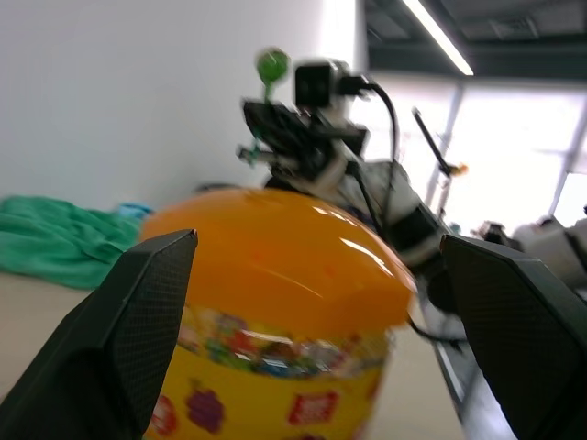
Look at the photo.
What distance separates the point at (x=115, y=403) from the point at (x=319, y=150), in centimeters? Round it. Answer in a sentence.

It comes to 27 cm.

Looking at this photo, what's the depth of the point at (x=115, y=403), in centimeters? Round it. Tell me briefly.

Looks like 6 cm.

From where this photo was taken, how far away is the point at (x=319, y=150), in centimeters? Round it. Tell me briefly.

31 cm.

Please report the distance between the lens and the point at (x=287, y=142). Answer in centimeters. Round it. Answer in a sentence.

I'd estimate 29 cm.

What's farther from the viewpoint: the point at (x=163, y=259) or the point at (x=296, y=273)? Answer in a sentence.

The farther one is the point at (x=296, y=273).

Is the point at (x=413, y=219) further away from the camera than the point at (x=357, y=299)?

Yes.

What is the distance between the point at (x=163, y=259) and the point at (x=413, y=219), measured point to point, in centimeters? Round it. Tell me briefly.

About 32 cm apart.

